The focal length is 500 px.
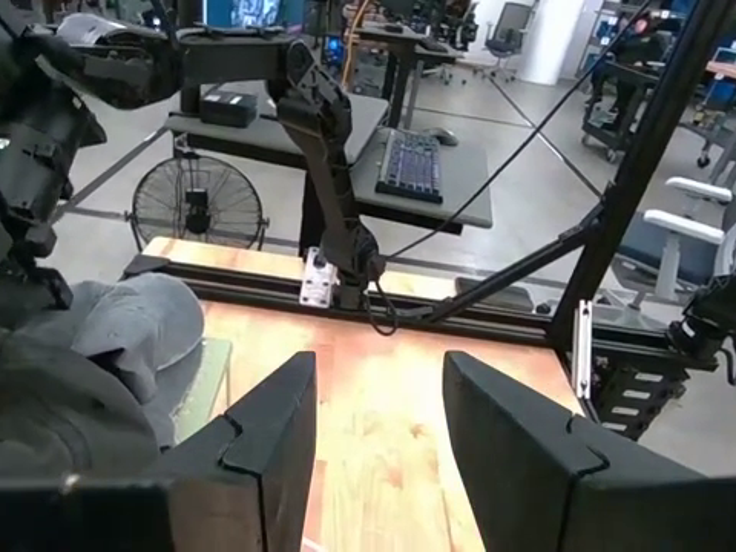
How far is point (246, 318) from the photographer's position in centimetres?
79.9

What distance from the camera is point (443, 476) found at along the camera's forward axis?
61.1 cm

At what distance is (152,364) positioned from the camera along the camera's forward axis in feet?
1.19

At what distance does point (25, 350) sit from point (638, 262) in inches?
84.73

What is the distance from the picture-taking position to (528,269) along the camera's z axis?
80.2cm

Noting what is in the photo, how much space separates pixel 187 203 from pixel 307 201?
3.553ft

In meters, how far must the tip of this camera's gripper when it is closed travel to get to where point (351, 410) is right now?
0.59

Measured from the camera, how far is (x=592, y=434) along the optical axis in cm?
7.1

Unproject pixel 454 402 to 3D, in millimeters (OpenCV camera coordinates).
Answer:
(17, 25, 100)

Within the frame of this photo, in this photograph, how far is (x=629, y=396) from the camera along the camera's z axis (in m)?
0.92

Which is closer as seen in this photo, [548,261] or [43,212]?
[43,212]

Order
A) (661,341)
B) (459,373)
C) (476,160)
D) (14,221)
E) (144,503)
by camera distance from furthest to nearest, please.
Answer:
(476,160) > (661,341) > (14,221) > (459,373) > (144,503)

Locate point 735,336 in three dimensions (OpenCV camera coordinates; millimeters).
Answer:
(613, 102, 868)

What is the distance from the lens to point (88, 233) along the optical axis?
2.51 metres

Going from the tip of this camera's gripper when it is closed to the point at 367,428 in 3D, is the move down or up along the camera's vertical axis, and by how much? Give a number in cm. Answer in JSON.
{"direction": "down", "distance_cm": 18.1}

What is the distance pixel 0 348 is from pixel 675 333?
1.00 metres

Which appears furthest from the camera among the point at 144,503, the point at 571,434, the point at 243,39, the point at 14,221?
the point at 243,39

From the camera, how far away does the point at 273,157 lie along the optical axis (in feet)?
3.77

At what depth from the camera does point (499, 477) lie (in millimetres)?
80

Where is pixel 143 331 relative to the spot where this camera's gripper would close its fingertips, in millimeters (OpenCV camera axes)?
(-165, 20, 239)

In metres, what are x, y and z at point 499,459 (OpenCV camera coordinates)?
(0.021, 0.029, 0.080)

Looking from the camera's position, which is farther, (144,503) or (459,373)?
(459,373)

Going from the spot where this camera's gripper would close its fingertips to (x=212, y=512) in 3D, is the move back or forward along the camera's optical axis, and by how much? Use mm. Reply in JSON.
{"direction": "back", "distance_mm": 69}

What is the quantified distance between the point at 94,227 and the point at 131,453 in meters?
2.65

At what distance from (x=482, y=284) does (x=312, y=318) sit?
287mm

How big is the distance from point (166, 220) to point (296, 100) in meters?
1.76
